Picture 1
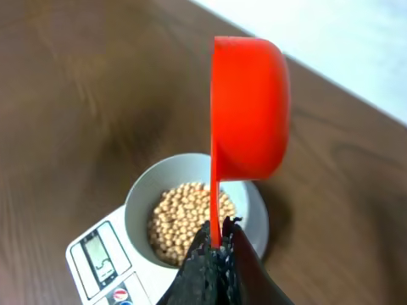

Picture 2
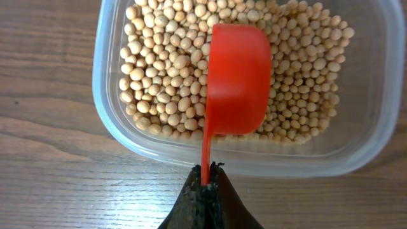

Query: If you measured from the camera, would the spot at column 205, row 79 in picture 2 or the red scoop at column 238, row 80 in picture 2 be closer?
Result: red scoop at column 238, row 80 in picture 2
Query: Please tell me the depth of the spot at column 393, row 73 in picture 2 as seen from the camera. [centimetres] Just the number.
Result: 10.7
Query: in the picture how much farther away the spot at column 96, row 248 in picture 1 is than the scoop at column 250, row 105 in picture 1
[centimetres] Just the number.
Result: 22.5
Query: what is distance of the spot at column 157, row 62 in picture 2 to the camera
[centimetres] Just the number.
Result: 12.0
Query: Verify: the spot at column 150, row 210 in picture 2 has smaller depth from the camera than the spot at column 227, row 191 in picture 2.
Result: No
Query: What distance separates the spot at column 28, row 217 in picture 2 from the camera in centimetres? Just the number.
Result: 17.7
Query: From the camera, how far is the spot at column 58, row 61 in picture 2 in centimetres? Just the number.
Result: 17.8
